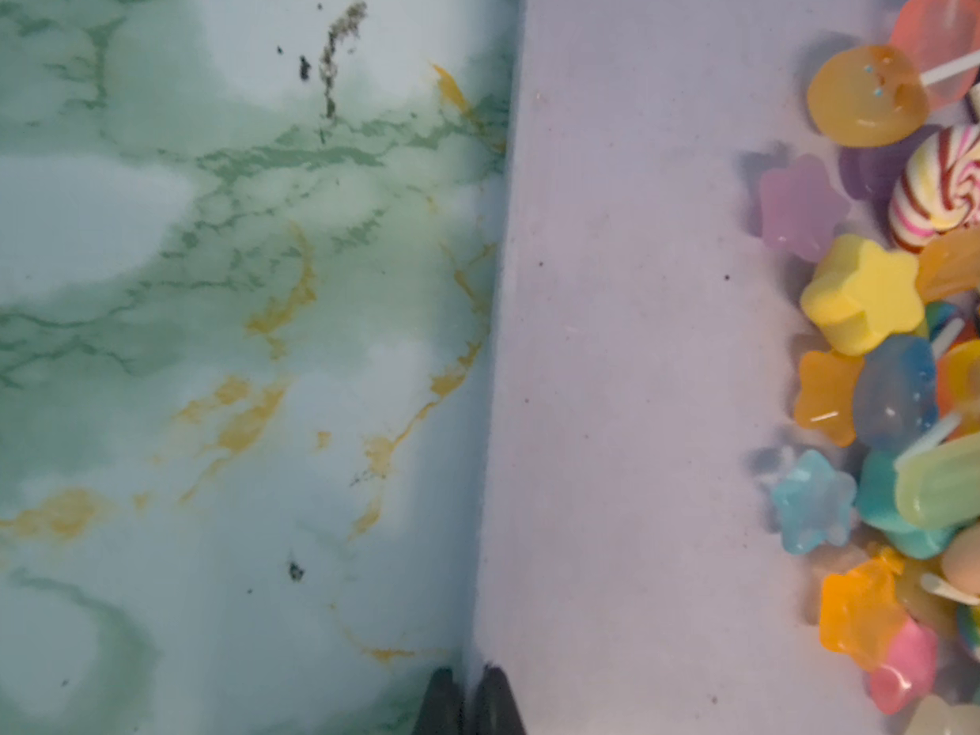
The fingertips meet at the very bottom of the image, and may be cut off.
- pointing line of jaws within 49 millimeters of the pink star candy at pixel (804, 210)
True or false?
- false
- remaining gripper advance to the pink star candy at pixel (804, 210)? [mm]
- The pink star candy at pixel (804, 210) is 61 millimeters ahead.
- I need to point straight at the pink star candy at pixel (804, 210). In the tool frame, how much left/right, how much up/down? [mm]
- The sideways and vertical offset from the gripper's axis to the pink star candy at pixel (804, 210) is 77 millimeters to the right and 69 millimeters up.
